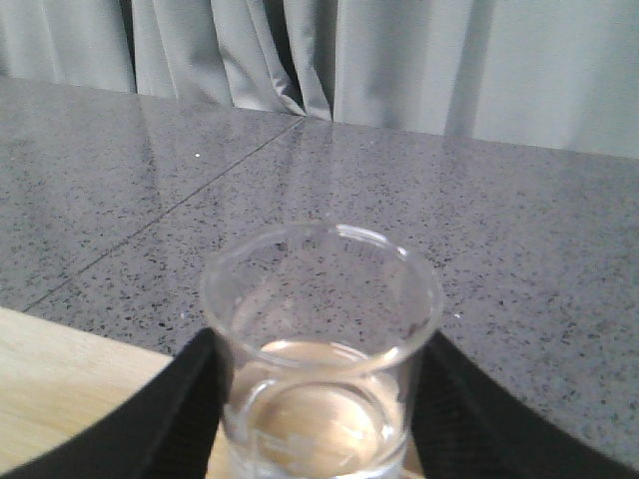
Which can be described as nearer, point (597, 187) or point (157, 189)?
point (157, 189)

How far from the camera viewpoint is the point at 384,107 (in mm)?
458

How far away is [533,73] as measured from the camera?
41.3 cm

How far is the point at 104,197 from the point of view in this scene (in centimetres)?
31.2

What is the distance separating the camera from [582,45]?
0.38 metres

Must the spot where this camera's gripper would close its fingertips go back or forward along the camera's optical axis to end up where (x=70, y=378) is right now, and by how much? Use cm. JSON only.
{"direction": "forward", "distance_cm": 3.6}

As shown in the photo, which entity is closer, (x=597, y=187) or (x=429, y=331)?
(x=429, y=331)

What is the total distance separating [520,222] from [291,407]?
9.92 inches

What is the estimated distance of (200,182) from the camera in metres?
0.34

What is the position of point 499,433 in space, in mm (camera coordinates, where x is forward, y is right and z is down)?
(72, 26, 30)

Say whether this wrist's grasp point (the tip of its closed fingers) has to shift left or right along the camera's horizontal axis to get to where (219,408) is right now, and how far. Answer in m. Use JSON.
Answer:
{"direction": "left", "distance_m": 0.023}

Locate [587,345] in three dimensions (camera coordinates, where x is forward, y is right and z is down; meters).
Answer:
(0.200, 0.107, 0.047)

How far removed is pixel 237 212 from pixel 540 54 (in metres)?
0.29

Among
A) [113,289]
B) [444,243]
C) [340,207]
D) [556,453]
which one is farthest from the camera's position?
[340,207]

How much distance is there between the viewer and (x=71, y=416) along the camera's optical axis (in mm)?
141

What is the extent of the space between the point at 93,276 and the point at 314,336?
0.530 ft

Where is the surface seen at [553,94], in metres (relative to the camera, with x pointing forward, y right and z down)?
(0.407, 0.190, -0.111)

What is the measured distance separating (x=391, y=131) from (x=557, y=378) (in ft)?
0.99

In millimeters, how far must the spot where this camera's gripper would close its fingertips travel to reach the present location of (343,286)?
19

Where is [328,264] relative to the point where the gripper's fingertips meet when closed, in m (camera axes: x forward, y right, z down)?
(0.010, 0.001, -0.022)

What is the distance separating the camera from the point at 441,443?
92 millimetres

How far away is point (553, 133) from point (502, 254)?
20.6 cm

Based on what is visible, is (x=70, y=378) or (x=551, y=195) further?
(x=551, y=195)

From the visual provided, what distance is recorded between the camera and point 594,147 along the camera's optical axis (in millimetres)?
404

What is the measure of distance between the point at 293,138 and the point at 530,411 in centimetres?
36.7

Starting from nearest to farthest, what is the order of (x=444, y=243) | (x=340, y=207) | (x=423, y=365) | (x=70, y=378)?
(x=423, y=365) → (x=70, y=378) → (x=444, y=243) → (x=340, y=207)

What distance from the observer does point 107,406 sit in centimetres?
14.4
